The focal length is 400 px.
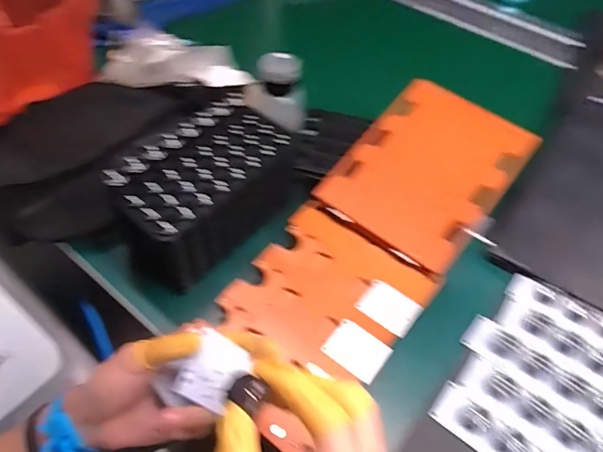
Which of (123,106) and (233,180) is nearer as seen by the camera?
(233,180)

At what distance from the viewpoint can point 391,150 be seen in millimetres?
502

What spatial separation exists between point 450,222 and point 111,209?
0.386 m

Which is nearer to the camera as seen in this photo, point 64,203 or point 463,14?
point 64,203

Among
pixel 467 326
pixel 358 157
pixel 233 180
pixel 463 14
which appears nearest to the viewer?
pixel 233 180

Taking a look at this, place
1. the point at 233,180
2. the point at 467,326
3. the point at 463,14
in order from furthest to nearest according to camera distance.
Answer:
the point at 463,14 > the point at 467,326 > the point at 233,180

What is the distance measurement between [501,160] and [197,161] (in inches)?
13.82

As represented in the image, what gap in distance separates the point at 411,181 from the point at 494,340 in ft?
0.641

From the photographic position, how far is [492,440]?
366mm

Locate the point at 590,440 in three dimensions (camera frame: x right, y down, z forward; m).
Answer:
(0.258, 0.193, 0.358)

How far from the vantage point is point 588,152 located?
568mm

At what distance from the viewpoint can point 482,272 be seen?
0.478 m

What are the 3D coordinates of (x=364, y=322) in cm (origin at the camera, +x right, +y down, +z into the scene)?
(6.3, 9.9, 40.0)

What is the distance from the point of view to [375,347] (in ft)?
1.251

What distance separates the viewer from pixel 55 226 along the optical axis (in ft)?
1.471

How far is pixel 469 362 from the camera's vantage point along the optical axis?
40.9 cm

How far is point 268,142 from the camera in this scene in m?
0.449

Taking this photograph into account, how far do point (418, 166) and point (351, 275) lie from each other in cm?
15.6

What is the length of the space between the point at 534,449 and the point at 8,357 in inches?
23.21

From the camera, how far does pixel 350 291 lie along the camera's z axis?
0.425 metres

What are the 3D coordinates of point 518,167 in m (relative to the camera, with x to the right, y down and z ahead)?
(0.252, -0.065, 0.501)

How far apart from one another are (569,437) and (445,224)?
23.3 cm

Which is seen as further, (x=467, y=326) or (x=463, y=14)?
(x=463, y=14)
